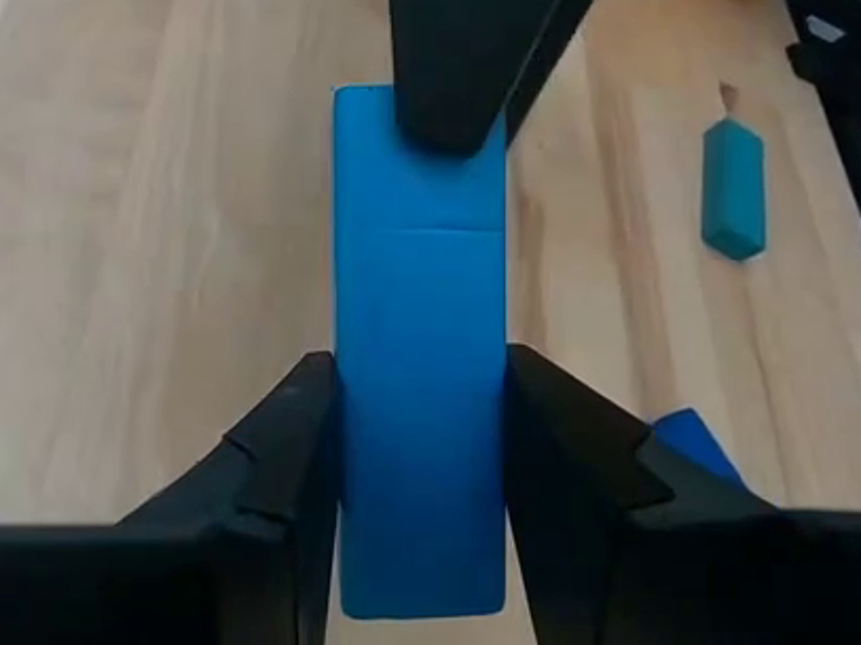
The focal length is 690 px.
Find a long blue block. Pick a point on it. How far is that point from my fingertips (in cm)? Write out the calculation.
Where the fingertips would meet: pixel (403, 395), depth ≈ 11.0 cm
Long blue block: pixel (422, 292), depth ≈ 9.3 cm
Ahead = object depth - fingertip depth = 9.3 - 11.0 = -1.7 cm
Right of the fingertips ≈ 0.1 cm
Down from the fingertips ≈ -1.7 cm
Total distance = √(ahead² + right² + down²) = √((-1.7)² + 0.1² + (-1.7)²) = 2.4 cm
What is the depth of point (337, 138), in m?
0.10
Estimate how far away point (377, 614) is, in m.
0.09
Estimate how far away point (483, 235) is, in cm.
9.3
